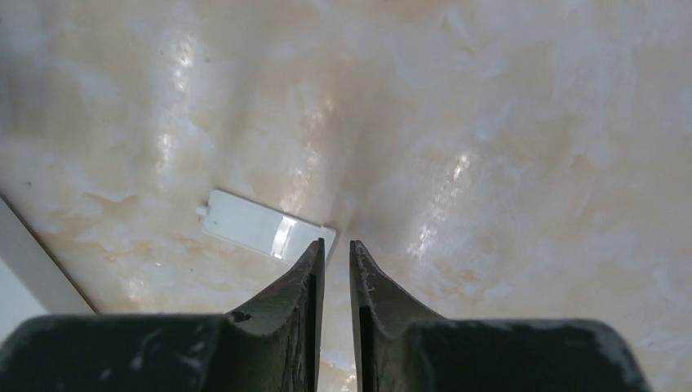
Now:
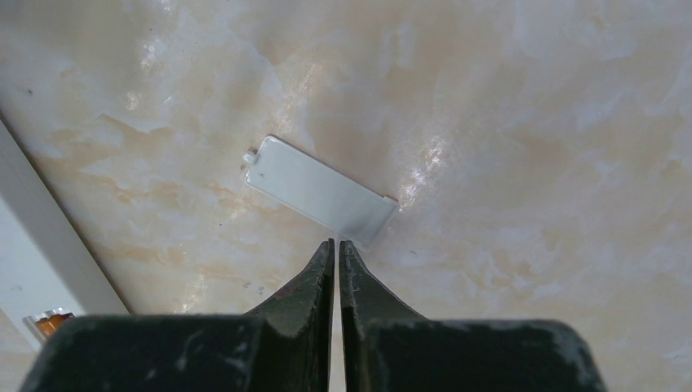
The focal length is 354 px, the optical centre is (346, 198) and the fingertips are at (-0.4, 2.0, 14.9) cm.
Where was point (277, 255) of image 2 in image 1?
[243, 289]
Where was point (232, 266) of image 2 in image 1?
[208, 304]
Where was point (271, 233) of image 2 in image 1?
[234, 272]
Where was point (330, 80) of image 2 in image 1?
[253, 136]
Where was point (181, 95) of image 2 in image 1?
[141, 168]
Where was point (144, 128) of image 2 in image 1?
[118, 198]
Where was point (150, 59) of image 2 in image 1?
[113, 143]
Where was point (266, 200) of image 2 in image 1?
[224, 244]
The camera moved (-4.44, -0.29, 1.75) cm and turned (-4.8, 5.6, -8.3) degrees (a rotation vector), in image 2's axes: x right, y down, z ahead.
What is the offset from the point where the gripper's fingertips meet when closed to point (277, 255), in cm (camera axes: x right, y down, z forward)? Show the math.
Match in image 1: (243, 289)
Lens distortion: small
With the camera's turn undone = (243, 289) rotated by (4.8, -5.6, 8.3) degrees = (196, 242)
Parallax in x = 196 − 277 = -81 px
Pixels from centre = 196 − 346 = -150 px
Depth = (focal length × move right − pixels from centre × move ahead) / parallax = (354 × (-4.44) − (-150) × 1.75) / (-81) = (-1571.76 − (-262.5)) / (-81) = -1309.26 / (-81) = 16.2 cm
Right of the camera = (x − centre x) × depth / focal length = (277 − 346) × 16.2 / 354 = -3.2 cm
Down from the camera = (y − centre y) × depth / focal length = (255 − 198) × 16.2 / 354 = 2.6 cm
From the fingertips = (right, down, depth) − fingertips = (-3.2, 2.6, 16.2) − (-0.4, 2.0, 14.9) = (-2.8, 0.6, 1.3) cm
Between the fingers? maybe
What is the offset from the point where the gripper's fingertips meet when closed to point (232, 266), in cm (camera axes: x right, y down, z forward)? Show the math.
Match in image 1: (208, 304)
Lens distortion: small
With the camera's turn undone = (208, 304) rotated by (4.8, -5.6, 8.3) degrees = (157, 253)
Parallax in x = 157 − 232 = -75 px
Pixels from centre = 157 − 346 = -189 px
Depth = (focal length × move right − pixels from centre × move ahead) / parallax = (354 × (-4.44) − (-189) × 1.75) / (-75) = (-1571.76 − (-330.75)) / (-75) = -1241.01 / (-75) = 16.5 cm
Right of the camera = (x − centre x) × depth / focal length = (232 − 346) × 16.5 / 354 = -5.3 cm
Down from the camera = (y − centre y) × depth / focal length = (266 − 198) × 16.5 / 354 = 3.2 cm
From the fingertips = (right, down, depth) − fingertips = (-5.3, 3.2, 16.5) − (-0.4, 2.0, 14.9) = (-4.9, 1.2, 1.6) cm
Between the fingers? no
